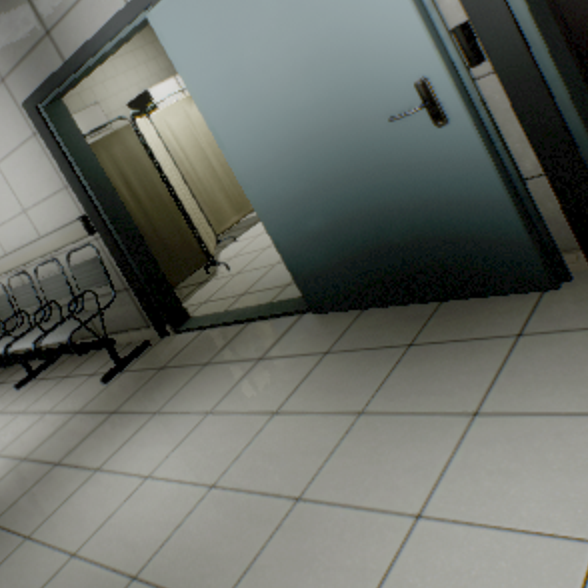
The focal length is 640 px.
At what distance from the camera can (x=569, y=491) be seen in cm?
204

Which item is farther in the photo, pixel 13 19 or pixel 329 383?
pixel 13 19

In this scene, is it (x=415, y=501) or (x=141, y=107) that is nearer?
(x=415, y=501)

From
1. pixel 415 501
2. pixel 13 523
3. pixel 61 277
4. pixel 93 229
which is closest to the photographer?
pixel 415 501

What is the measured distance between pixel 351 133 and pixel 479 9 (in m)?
0.74

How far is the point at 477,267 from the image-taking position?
3140 mm

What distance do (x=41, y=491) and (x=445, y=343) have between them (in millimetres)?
2362

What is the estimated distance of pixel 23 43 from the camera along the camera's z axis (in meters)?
4.20

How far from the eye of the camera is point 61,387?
532 centimetres

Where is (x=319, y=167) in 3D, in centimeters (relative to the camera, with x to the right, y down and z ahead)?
(11, -66, 332)

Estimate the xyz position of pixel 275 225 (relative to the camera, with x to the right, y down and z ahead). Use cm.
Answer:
(-13, -41, 376)

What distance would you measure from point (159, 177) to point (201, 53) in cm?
268

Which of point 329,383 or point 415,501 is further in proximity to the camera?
point 329,383

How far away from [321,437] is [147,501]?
87 cm

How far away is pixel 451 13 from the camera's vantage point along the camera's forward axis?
9.02 feet

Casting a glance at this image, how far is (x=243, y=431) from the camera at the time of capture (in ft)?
10.4

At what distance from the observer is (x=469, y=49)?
2.76 meters

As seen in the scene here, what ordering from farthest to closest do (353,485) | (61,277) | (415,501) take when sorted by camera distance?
(61,277) > (353,485) > (415,501)

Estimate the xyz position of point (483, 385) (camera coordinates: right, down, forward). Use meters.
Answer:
(0.67, 0.32, 2.66)

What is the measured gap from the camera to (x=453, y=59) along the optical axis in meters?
2.69

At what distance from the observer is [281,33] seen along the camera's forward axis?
2.98 meters

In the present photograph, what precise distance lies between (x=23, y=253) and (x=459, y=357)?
4.33m

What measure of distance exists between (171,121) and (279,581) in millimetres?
5566
